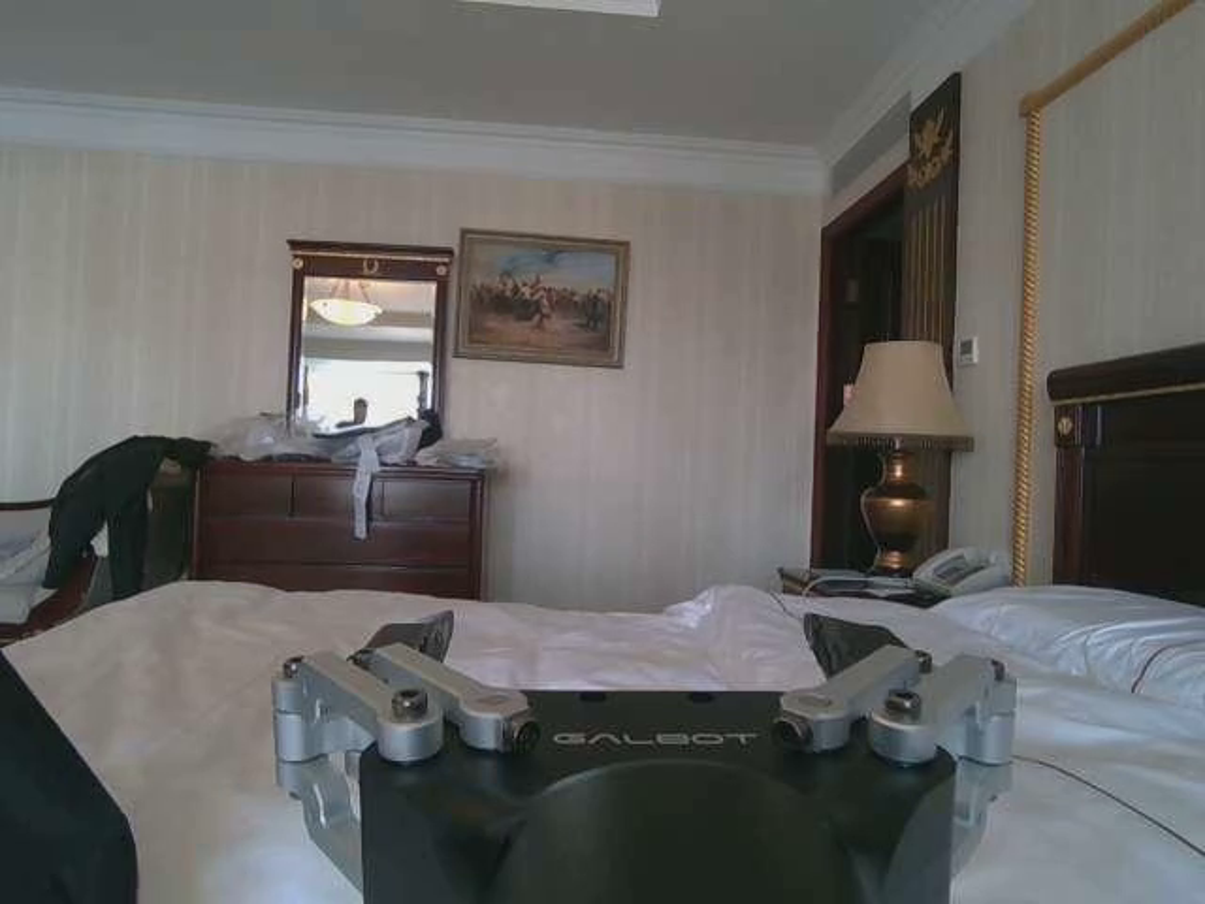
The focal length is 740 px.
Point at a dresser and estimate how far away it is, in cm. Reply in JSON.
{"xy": [273, 522], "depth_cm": 297.3}
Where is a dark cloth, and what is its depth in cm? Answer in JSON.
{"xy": [106, 488], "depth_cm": 259.2}
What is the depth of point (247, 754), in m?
0.710
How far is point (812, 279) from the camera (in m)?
3.688
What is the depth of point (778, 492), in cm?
366.3
